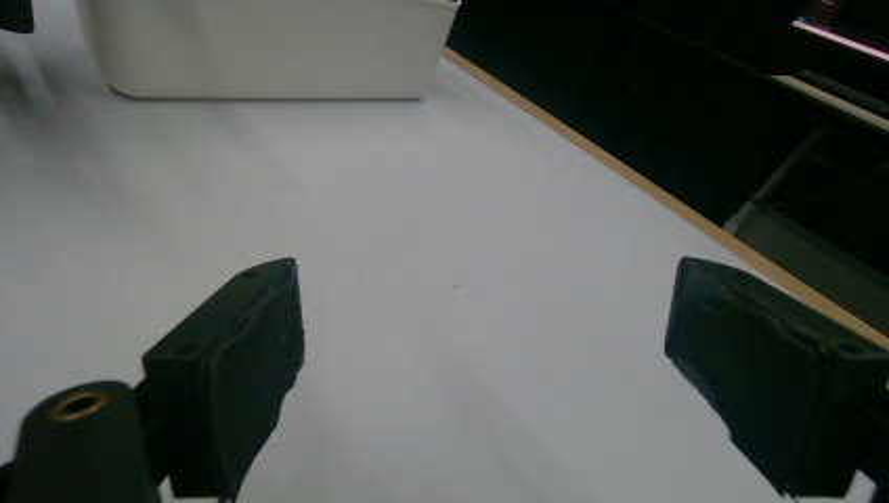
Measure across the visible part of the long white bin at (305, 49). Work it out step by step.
True size ≈ 26.1 cm
Edge pixels: (91, 49), (441, 49)
Size in the image = 441 - 91 = 350 px
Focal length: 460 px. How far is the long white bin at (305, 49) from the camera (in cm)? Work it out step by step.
Depth = focal length · true size / size in the image = 460 · 26.1 / 350 = 34.3 cm
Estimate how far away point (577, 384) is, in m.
0.232
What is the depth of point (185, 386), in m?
0.061
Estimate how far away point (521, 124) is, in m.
0.494
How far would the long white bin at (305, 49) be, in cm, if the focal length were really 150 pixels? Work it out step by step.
Depth = focal length · true size / size in the image = 150 · 26.1 / 350 = 11.2 cm
